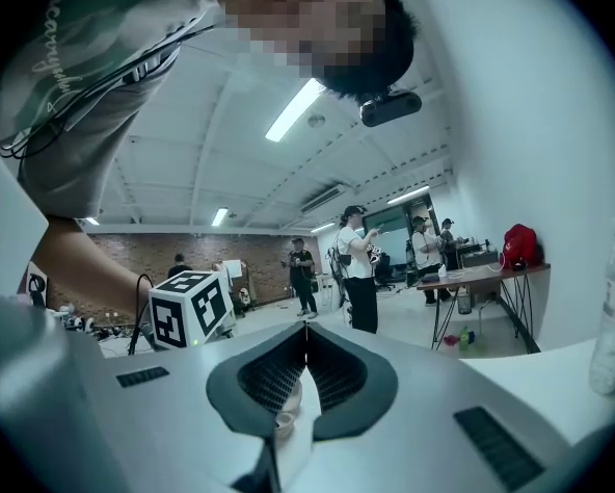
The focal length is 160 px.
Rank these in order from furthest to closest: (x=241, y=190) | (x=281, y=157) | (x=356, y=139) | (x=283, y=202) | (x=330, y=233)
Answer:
(x=330, y=233)
(x=283, y=202)
(x=241, y=190)
(x=281, y=157)
(x=356, y=139)

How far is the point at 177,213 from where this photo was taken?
3.304m

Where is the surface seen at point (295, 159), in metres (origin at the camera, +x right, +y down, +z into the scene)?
(-0.212, -1.556, 2.586)

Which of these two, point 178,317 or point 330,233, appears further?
point 330,233

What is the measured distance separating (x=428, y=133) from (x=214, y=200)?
4.628 m

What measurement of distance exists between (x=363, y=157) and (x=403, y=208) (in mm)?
2564

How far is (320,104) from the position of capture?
5.125 feet

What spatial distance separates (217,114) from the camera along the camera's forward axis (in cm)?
125.6

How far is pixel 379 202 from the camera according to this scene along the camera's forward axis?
460.4cm

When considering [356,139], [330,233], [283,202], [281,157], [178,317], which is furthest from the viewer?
[330,233]

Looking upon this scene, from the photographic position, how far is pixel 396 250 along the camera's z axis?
459.4cm

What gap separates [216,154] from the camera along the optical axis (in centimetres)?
201.1

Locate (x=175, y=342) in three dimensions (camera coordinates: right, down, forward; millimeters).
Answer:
(-135, 99, 117)

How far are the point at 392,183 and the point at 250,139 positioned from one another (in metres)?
3.580

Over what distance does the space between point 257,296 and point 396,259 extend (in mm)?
4546

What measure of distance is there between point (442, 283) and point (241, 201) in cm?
396.5

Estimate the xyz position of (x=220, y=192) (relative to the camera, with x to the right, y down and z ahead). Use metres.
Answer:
(-1.888, -1.164, 3.052)

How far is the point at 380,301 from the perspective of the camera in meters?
3.207

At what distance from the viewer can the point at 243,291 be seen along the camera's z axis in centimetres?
426.8

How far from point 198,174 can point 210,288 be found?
2.838 metres

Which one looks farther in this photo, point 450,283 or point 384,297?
point 384,297

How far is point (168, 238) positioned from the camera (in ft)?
11.277

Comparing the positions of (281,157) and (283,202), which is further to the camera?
(283,202)
